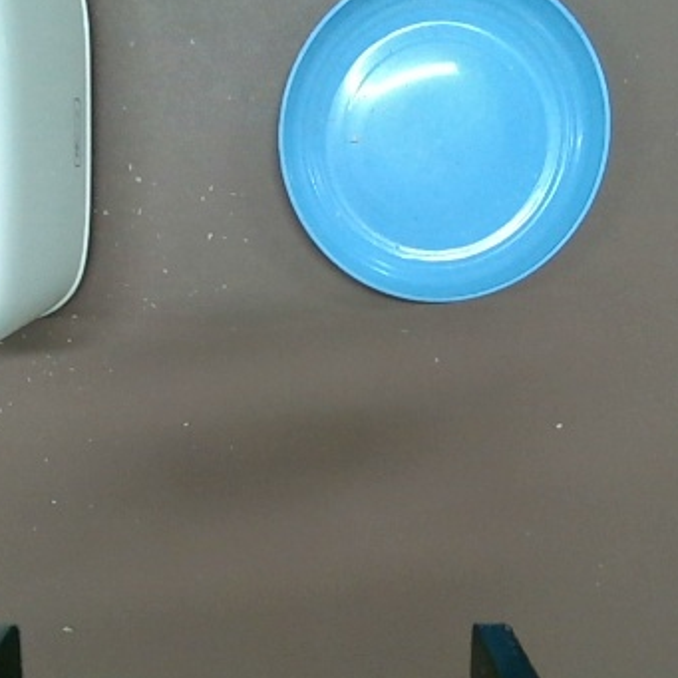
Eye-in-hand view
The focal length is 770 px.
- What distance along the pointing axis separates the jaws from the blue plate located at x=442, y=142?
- 0.330 m.
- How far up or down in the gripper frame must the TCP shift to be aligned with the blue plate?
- Should be 0.163 m up.
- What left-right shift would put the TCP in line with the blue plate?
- Maybe 0.100 m right.
